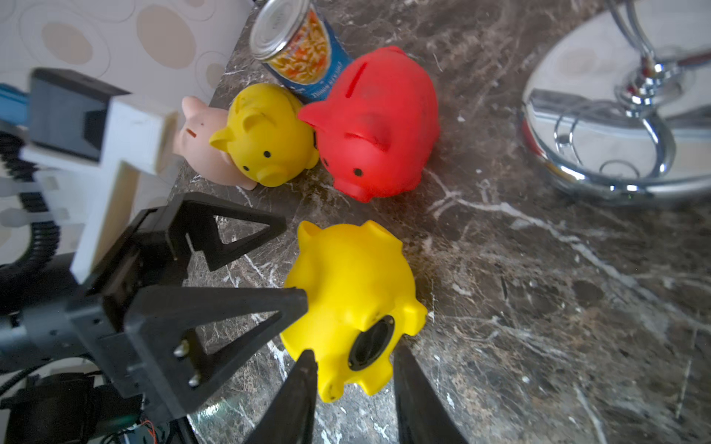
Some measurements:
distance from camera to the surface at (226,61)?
615 millimeters.

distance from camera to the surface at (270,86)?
292 millimeters.

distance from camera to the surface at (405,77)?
186 millimeters.

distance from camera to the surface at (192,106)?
341 millimeters.

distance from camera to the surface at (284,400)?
68 millimeters.

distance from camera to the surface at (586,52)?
188 millimeters.

